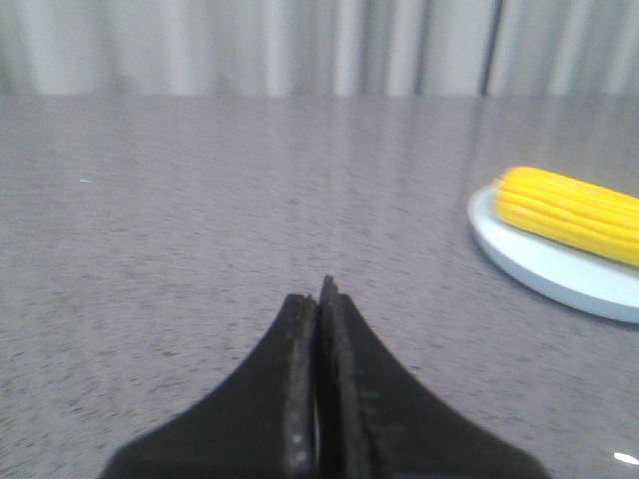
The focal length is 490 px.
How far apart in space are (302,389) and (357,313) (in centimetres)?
3.3

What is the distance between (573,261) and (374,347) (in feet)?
1.081

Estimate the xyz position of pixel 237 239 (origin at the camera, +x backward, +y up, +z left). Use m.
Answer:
(-0.376, -0.017, 0.064)

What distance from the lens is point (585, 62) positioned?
81.4 centimetres

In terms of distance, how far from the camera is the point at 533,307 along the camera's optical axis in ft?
1.064

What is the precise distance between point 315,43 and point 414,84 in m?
0.176

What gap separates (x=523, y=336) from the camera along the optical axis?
0.299 metres

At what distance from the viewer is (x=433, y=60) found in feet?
2.583

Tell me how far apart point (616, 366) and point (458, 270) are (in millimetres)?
112

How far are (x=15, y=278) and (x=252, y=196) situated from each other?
0.631ft

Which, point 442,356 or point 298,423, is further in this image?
point 442,356

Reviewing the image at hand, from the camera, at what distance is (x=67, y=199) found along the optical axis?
16.49 inches

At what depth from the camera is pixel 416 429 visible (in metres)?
0.065

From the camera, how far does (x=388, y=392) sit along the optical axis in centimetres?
7.6

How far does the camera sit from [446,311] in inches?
12.41

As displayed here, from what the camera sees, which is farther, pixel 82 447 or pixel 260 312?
pixel 260 312

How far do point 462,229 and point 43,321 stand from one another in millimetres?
311

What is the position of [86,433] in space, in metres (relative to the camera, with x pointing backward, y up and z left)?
(-0.225, -0.099, 0.107)

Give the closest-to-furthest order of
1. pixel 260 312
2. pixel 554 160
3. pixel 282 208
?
pixel 260 312, pixel 282 208, pixel 554 160

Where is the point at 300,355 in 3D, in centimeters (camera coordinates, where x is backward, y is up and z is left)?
(-8.8, -2.5, 0.4)

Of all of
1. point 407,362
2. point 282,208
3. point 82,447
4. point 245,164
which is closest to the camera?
point 82,447

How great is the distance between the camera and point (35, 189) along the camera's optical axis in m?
0.432

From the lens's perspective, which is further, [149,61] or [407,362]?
[149,61]
